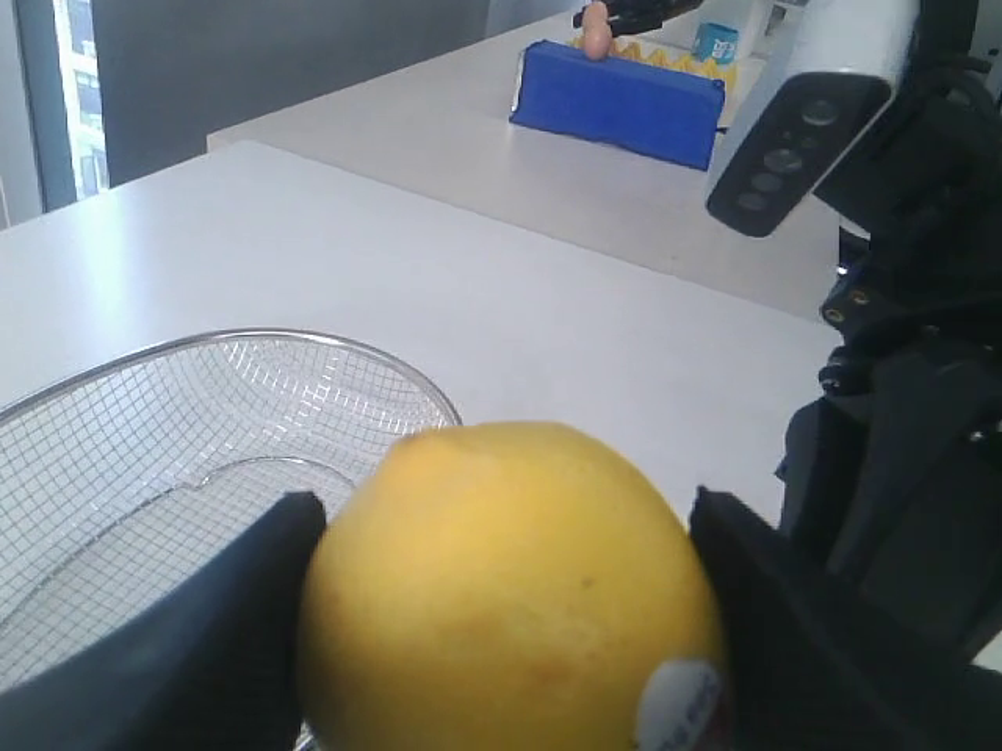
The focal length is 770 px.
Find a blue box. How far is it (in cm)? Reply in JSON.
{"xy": [659, 113], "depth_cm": 100.8}
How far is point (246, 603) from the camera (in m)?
0.084
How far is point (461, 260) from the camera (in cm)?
67.8
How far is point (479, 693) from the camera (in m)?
0.084
